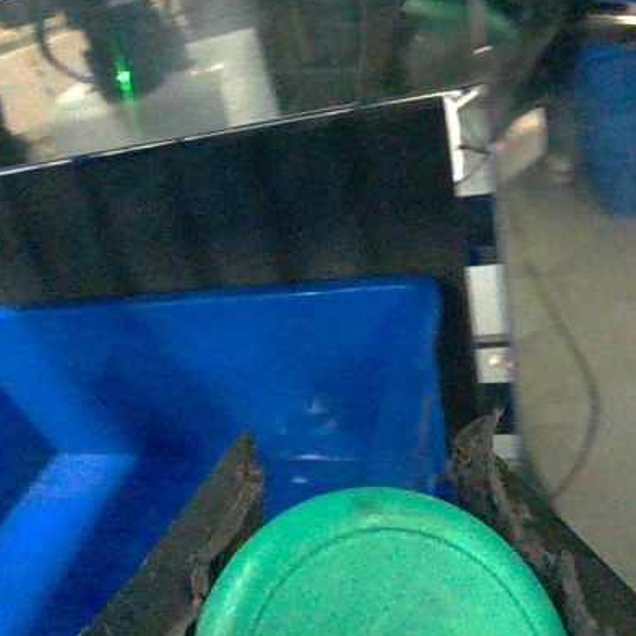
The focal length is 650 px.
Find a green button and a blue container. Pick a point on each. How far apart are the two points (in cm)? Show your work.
Green button: pixel (383, 591), depth ≈ 7.0 cm
Blue container: pixel (94, 390), depth ≈ 57.9 cm
Difference across the image ≈ 19.3 cm
Depth difference = 57.9 - 7.0 = 50.9 cm
Straight-line distance = √(difference across the image² + depth difference²) = √(19.3² + 50.9²) = 54.4 cm
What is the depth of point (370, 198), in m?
0.431
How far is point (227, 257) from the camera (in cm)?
48.7
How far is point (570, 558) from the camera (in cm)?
6.9
